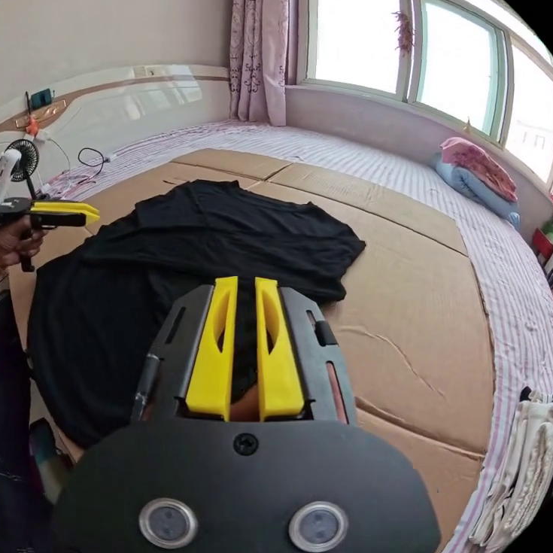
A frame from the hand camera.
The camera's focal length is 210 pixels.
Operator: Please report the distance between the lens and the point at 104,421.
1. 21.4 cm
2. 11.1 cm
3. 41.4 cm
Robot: 1.
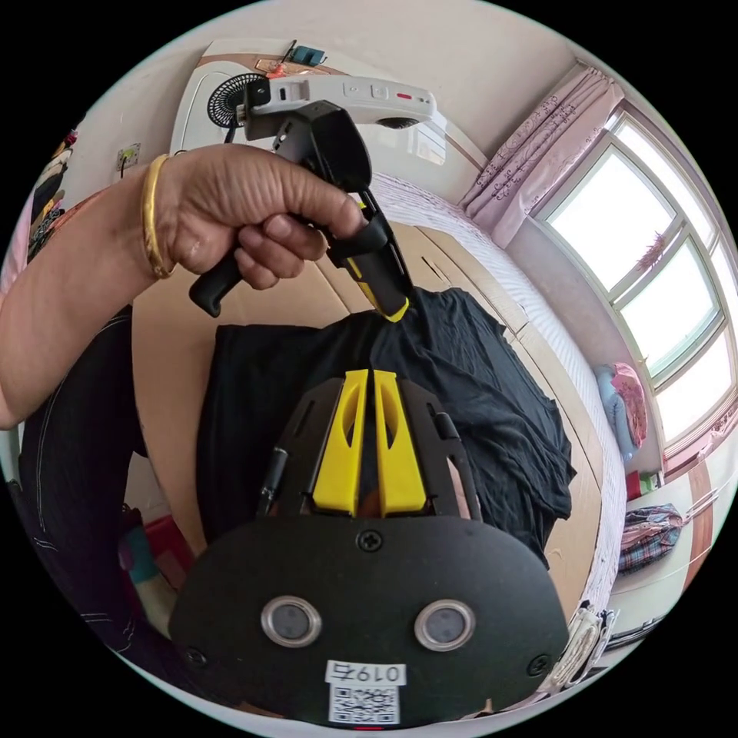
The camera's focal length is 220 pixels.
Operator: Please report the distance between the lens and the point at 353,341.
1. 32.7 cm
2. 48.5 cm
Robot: 1.
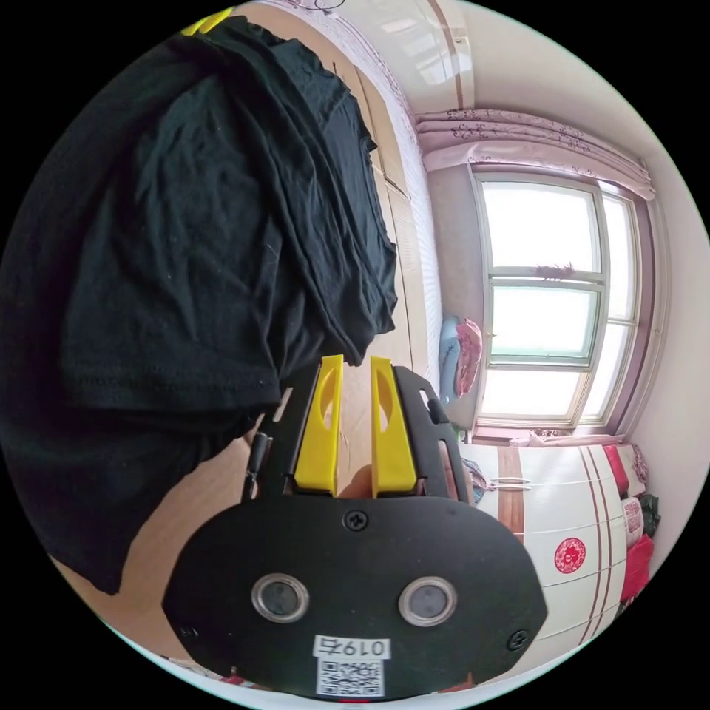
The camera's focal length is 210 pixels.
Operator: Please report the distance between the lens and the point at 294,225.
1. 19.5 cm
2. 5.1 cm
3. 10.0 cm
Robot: 1.
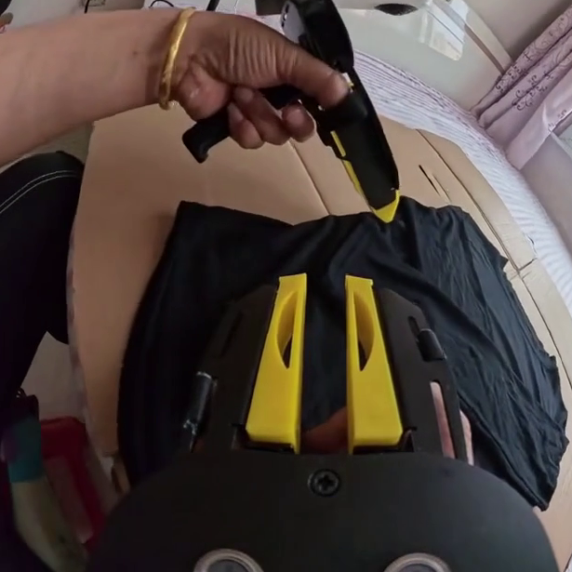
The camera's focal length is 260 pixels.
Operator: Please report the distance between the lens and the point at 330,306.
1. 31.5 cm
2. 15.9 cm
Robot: 1.
